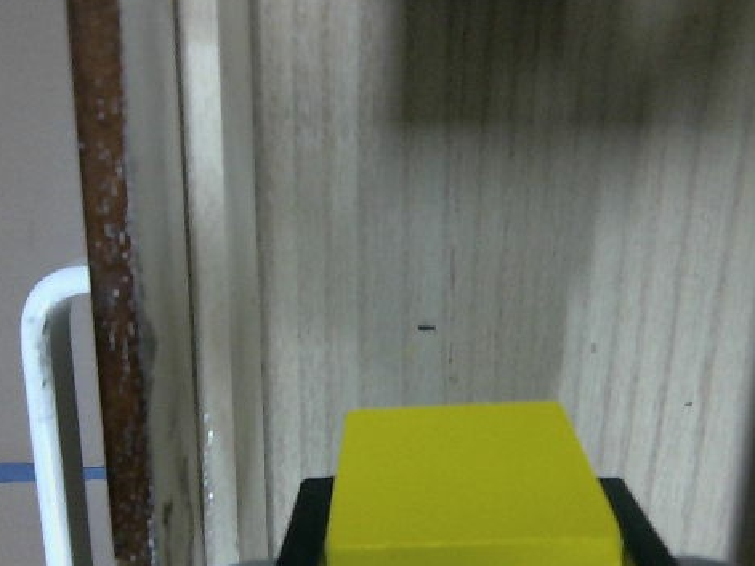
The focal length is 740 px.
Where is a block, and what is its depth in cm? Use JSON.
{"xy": [473, 529], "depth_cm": 12.8}
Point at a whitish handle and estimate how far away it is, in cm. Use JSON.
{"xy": [45, 441], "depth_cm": 19.0}
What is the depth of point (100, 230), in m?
0.142
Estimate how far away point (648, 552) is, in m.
0.123
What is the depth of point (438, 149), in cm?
21.3
